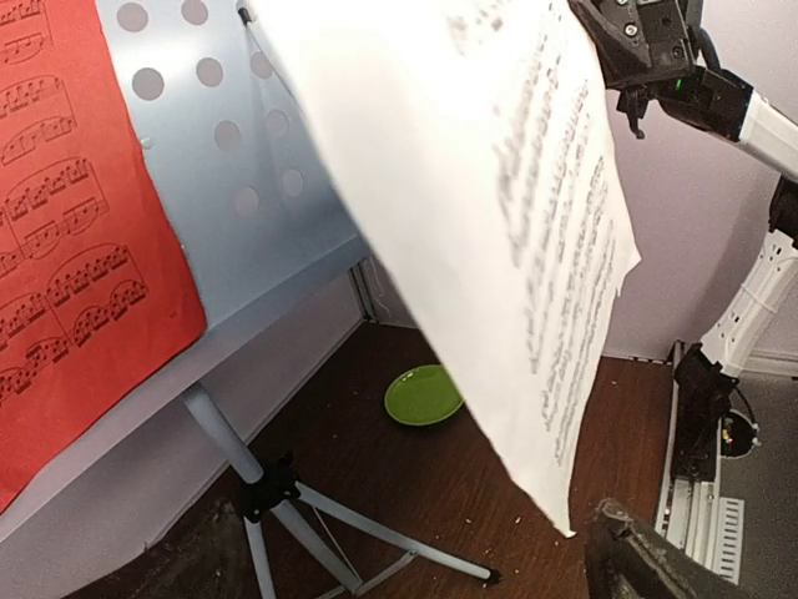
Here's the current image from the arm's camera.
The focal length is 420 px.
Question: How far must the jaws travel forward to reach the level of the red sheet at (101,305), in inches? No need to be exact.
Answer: 3 inches

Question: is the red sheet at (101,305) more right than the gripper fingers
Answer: no

